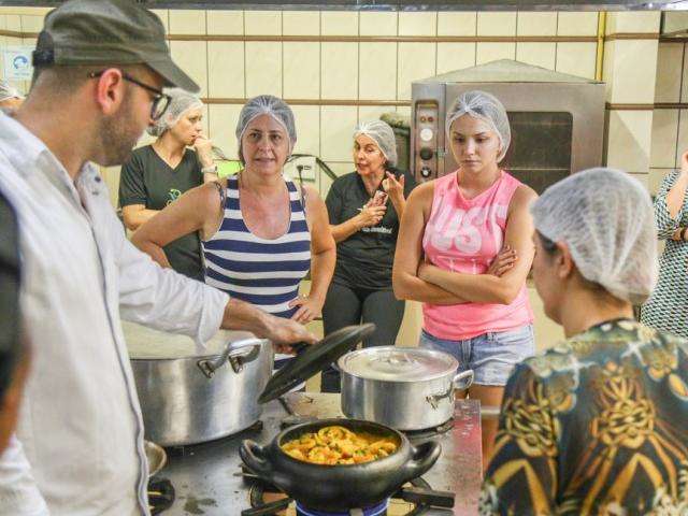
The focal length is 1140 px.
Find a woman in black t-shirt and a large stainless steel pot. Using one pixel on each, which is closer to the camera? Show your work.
Woman in black t-shirt: pixel (367, 241), depth ≈ 458.3 cm
Large stainless steel pot: pixel (198, 384), depth ≈ 260.5 cm
Compare the depths: 260.5 < 458.3
Closer: large stainless steel pot
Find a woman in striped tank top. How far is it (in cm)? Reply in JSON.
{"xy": [256, 221], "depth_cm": 335.4}
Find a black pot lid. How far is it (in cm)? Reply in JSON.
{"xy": [314, 359], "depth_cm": 250.2}
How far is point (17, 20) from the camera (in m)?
5.28
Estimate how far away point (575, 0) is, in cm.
275.9
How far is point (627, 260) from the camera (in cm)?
214.8
